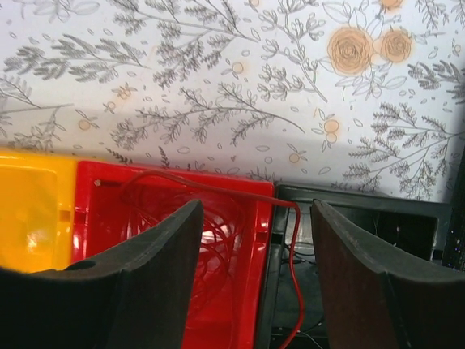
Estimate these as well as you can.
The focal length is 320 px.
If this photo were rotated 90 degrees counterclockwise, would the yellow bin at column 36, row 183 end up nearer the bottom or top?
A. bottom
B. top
A
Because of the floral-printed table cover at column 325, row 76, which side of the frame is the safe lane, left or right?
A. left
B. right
A
